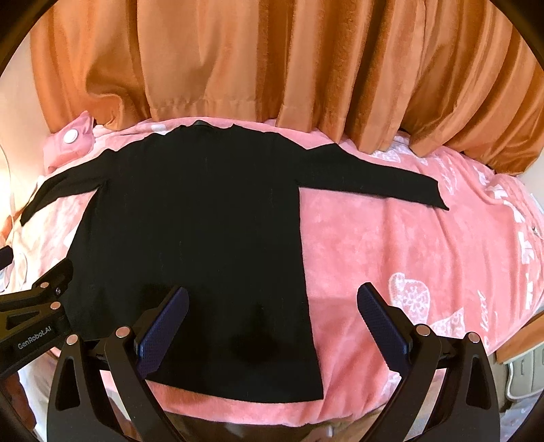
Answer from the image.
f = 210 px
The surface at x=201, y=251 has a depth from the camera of 27.4 cm.
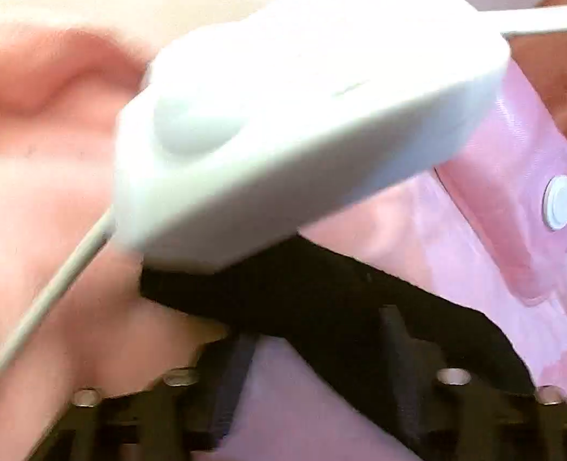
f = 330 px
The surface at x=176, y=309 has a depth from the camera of 12.1 cm.
